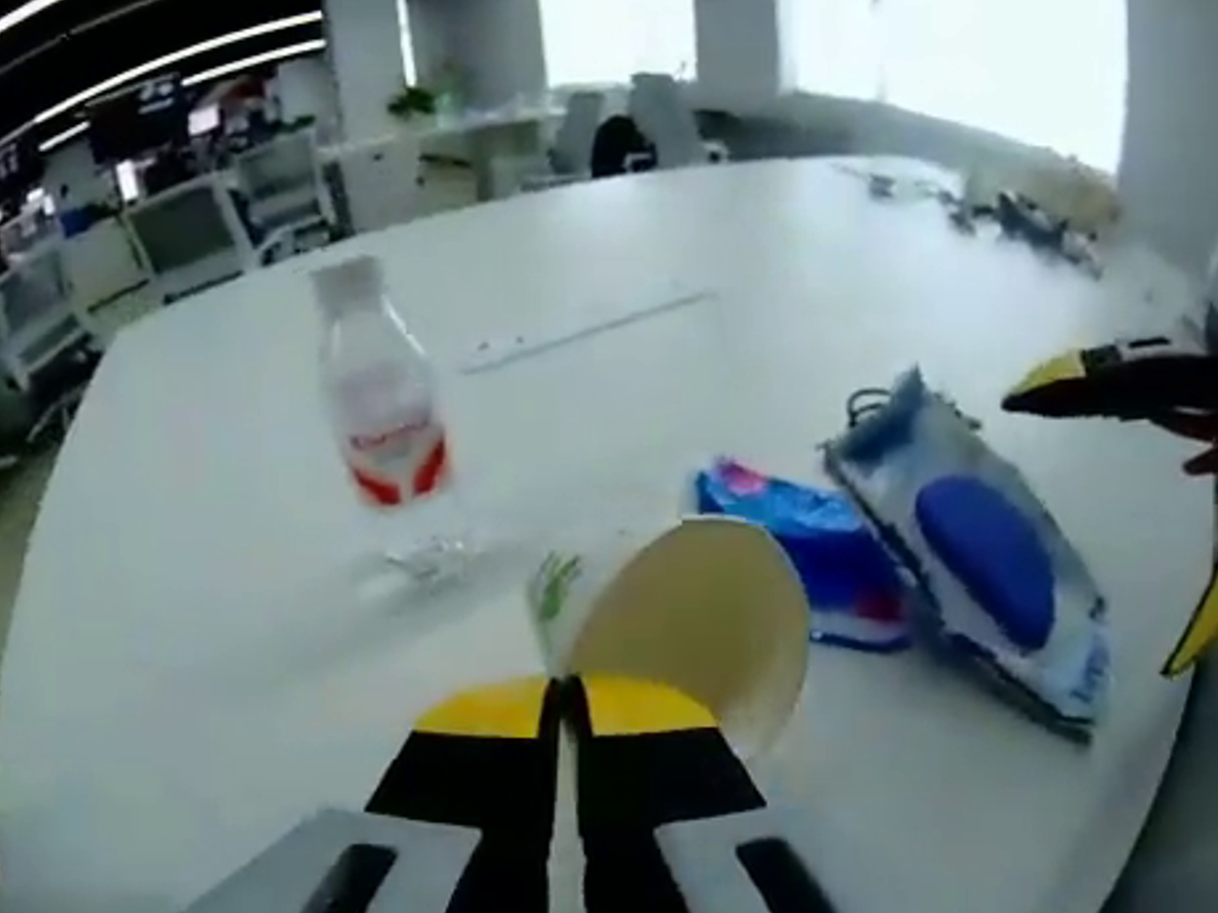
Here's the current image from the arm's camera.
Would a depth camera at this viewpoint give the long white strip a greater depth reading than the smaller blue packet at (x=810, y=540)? Yes
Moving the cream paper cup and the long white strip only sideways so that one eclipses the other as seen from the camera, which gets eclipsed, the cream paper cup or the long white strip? The long white strip
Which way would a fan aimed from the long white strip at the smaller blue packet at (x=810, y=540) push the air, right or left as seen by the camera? Right
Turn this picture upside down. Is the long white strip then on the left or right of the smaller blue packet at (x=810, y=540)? Right
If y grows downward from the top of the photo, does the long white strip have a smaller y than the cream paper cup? Yes
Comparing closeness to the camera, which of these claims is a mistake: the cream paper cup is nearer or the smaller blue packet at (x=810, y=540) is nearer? The smaller blue packet is nearer
